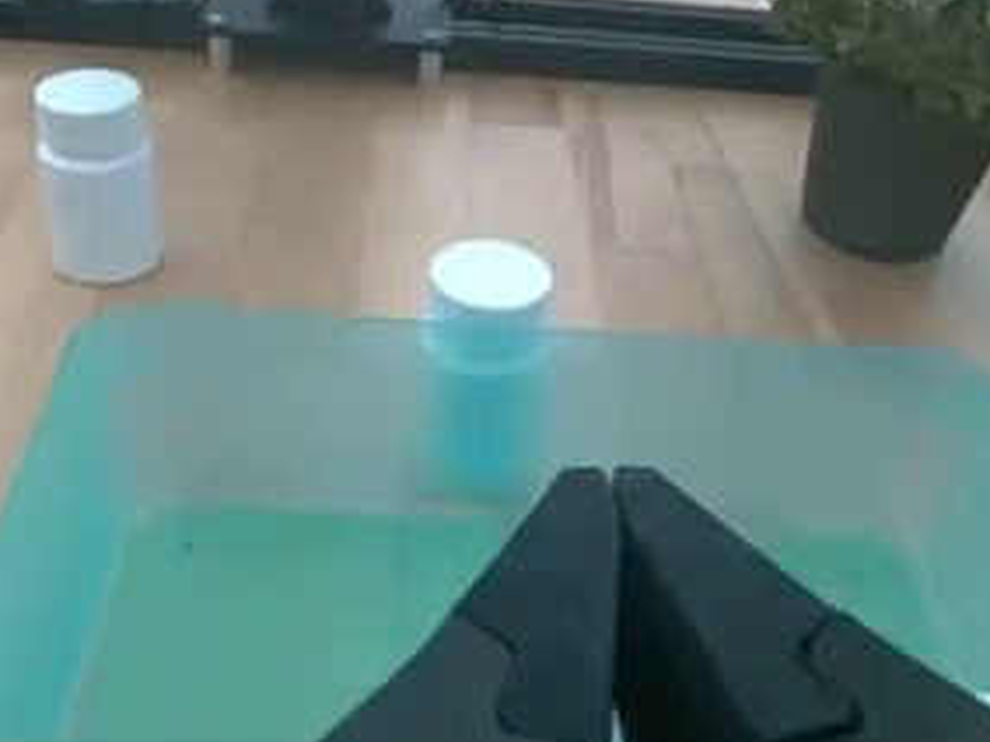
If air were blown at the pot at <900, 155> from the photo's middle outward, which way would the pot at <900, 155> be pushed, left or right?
right
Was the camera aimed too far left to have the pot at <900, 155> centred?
yes
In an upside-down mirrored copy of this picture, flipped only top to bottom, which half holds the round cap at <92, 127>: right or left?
left
